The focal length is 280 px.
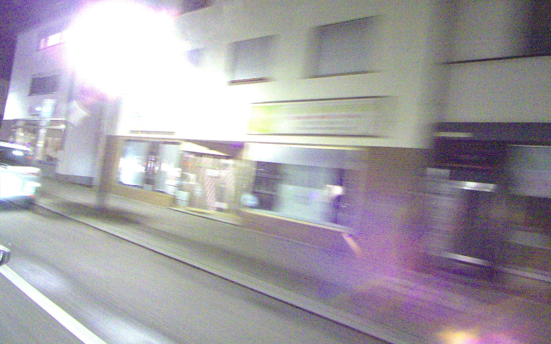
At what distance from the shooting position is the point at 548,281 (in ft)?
16.1

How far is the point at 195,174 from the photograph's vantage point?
401 inches

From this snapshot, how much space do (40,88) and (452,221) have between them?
24733 mm

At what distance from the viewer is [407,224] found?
20.1ft

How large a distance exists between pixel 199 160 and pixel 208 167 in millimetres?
442

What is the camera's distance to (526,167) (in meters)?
5.24

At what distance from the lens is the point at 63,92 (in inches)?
608

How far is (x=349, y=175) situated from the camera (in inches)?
487

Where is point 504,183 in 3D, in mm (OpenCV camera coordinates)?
(5558, 92, 6914)

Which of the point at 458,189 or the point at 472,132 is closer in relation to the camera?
the point at 472,132

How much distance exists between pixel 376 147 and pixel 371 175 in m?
0.65

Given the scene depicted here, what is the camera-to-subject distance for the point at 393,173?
6375mm

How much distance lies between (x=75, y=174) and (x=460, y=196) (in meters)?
17.6

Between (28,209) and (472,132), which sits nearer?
(472,132)

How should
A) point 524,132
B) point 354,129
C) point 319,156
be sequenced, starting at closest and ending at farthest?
point 524,132 → point 354,129 → point 319,156

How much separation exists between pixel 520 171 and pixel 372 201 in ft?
8.88

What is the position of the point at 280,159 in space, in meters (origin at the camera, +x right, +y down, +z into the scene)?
(0.11, -0.55, 8.00)

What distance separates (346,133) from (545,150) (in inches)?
146

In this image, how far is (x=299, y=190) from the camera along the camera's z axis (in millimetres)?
8333

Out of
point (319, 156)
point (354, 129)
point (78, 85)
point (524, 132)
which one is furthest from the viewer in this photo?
point (78, 85)

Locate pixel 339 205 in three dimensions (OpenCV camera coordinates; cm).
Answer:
(240, 93, 1082)

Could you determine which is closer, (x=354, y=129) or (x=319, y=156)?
(x=354, y=129)

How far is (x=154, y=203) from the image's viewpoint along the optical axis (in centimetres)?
1054
